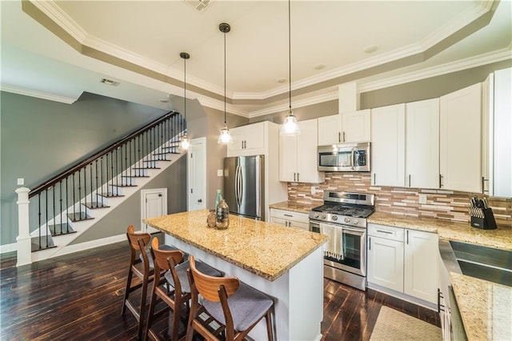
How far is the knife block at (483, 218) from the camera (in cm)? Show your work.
Endpoints: (470, 218), (495, 218)
Real size: about 25.8 cm
Apparent size = 495 - 470 = 25 px
Focal length: about 200 px
Depth = focal length * real size / apparent size = 200 * 25.8 / 25 = 206.4 cm
